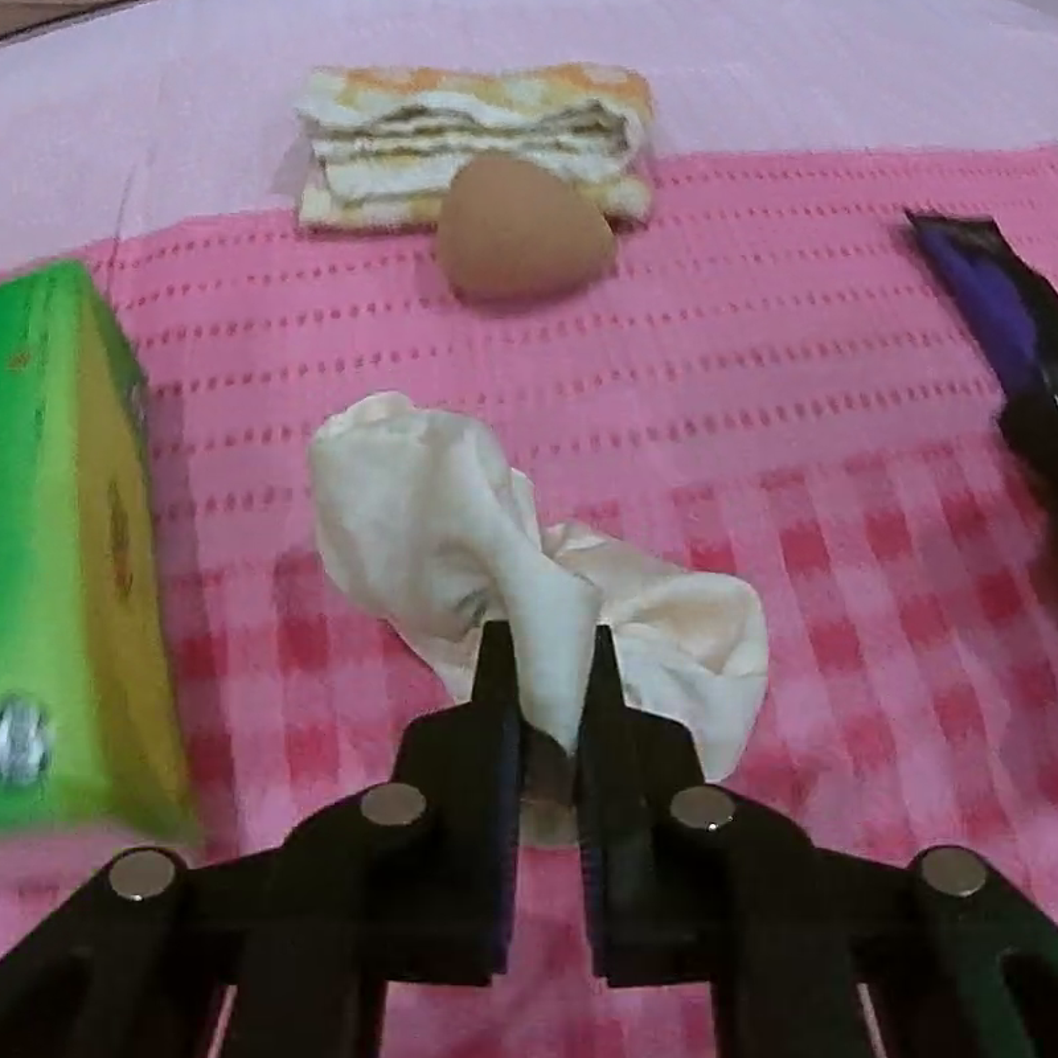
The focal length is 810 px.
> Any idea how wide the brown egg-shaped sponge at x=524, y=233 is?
5.0 cm.
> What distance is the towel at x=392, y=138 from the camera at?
25.4 cm.
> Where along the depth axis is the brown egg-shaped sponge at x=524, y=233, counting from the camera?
22.3 cm.
